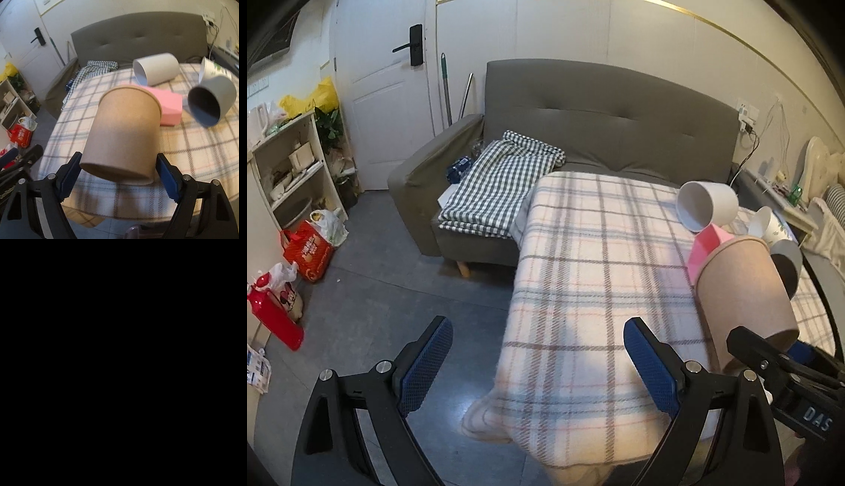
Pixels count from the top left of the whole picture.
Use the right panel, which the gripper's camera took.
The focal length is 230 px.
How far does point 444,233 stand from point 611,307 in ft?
1.86

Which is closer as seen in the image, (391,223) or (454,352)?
(454,352)

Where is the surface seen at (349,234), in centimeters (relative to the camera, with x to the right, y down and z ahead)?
(-114.0, -13.1, 104.8)

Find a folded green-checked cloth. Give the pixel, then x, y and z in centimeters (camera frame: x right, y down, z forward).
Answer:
[497, 183], at (-12.0, -22.2, 67.6)

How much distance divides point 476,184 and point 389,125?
960 millimetres

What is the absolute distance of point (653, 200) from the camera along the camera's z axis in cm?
32.8

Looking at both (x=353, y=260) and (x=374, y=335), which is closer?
(x=374, y=335)

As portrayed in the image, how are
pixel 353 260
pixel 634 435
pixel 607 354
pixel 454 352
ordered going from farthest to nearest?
1. pixel 353 260
2. pixel 454 352
3. pixel 607 354
4. pixel 634 435

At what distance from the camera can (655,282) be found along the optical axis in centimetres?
21.0

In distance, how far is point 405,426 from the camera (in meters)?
0.04

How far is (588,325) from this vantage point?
0.18 meters

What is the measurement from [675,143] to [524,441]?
3.471 ft

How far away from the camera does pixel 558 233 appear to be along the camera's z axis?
0.26 m

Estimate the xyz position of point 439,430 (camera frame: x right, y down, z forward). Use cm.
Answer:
(-28.0, 50.7, 47.9)

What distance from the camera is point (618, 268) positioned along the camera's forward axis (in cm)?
22.2

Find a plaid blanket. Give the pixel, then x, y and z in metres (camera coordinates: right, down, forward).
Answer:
[583, 269], at (0.045, 0.013, 0.219)

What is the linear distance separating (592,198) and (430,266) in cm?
78.6

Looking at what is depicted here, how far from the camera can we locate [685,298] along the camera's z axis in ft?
0.64

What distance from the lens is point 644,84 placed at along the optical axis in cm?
64.7
